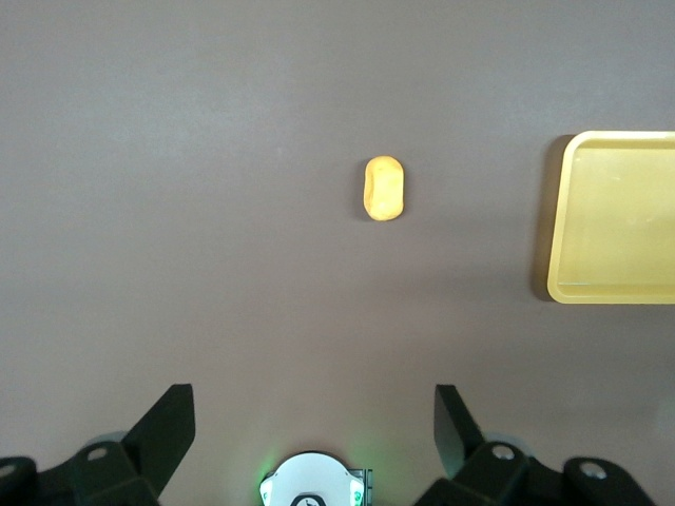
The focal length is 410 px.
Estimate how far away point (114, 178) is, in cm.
61.8
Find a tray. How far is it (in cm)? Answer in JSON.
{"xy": [615, 287], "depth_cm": 65.0}
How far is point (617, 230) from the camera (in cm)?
63.0
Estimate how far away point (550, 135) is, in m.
0.60
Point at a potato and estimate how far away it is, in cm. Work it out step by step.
Pixel: (383, 188)
Edges: (383, 155), (383, 220)
Size in the image = 220 − 155 = 65 px
Real size ≈ 9.2 cm
Distance = focal length × real size ÷ size in the image = 410 × 9.2 ÷ 65 = 58.0 cm
